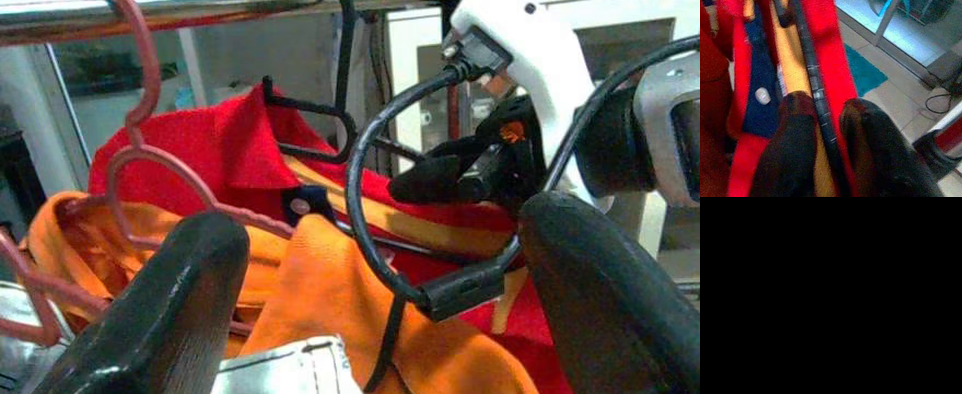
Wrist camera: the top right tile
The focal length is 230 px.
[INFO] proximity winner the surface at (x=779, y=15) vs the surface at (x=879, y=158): The surface at (x=879, y=158).
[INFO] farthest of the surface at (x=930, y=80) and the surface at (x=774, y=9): The surface at (x=930, y=80).
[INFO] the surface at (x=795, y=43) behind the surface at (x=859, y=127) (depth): 4.0 cm.
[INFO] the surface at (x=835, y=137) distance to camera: 9.5 cm.
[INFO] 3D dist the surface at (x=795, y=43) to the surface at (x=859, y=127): 6.2 cm.
